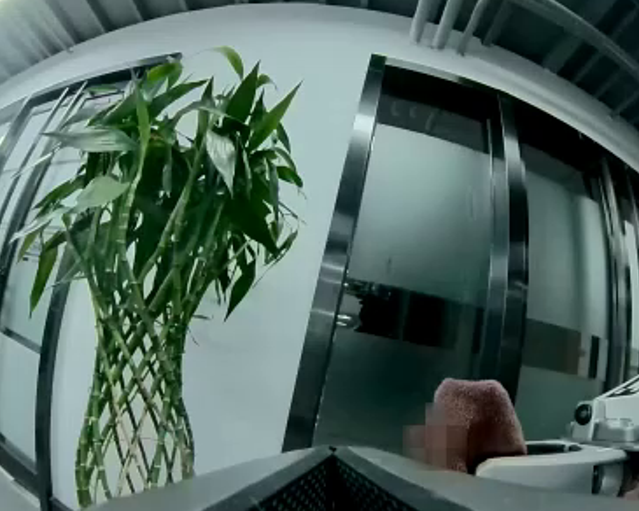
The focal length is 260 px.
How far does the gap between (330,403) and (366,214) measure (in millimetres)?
734

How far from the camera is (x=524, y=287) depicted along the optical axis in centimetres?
89.3

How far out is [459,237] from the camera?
1.047 m

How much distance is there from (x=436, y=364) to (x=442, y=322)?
0.533ft

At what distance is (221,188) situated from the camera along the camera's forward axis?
1.861ft

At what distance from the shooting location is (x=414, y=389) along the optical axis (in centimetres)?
83.2

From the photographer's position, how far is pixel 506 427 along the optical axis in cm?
11.6

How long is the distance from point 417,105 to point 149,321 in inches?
59.03

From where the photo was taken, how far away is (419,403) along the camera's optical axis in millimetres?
813

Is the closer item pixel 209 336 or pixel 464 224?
pixel 209 336

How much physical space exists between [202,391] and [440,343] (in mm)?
887

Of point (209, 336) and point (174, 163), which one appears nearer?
point (174, 163)

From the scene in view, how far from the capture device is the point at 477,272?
39.21 inches

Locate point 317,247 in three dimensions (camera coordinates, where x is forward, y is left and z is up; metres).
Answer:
(0.951, 0.006, 0.029)

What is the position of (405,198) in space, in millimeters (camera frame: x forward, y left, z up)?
(1099, -353, 246)

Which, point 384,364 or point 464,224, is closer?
point 384,364

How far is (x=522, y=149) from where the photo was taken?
3.979 ft

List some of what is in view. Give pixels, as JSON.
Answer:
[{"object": "plant", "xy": [147, 252]}]
